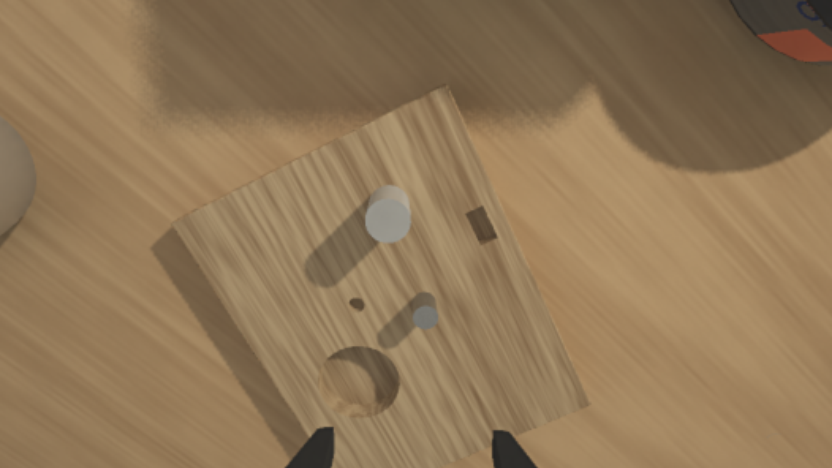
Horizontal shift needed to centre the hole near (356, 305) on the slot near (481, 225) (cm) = 4.6
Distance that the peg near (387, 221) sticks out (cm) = 1.8
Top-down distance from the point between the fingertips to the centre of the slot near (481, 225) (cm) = 3.5
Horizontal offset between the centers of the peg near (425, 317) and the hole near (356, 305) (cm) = 2.1
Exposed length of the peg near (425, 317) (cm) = 1.1
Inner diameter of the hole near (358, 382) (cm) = 2.7
